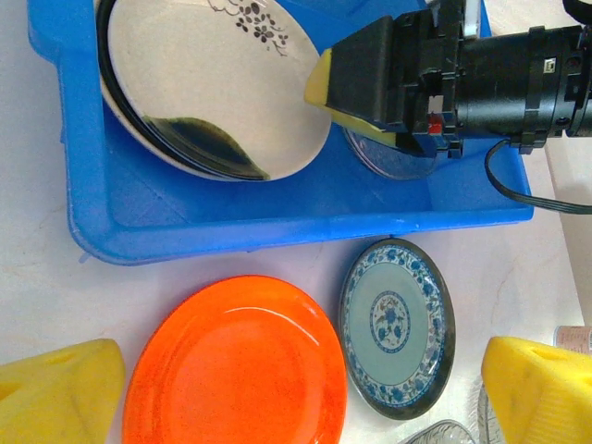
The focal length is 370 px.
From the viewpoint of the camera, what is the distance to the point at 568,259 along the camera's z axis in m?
0.615

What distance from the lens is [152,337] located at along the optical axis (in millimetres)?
197

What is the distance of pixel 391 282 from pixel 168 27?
0.269 meters

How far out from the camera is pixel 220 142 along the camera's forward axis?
0.233 m

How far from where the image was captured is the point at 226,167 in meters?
0.220

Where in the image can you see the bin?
(277, 217)

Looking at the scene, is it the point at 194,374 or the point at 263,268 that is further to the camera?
the point at 263,268

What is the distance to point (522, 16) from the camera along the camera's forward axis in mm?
594

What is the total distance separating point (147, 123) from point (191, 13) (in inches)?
3.76

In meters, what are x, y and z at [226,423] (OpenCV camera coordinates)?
(-0.043, 0.122, 0.219)

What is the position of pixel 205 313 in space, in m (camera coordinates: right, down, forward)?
(-0.055, 0.056, 0.220)

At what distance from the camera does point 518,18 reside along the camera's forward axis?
60.0 cm

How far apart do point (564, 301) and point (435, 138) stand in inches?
20.78

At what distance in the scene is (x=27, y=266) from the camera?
0.602 ft

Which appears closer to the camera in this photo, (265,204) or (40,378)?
(40,378)

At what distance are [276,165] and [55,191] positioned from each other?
0.419ft

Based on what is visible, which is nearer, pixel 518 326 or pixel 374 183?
pixel 374 183

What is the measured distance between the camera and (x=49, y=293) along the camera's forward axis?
18.7 centimetres
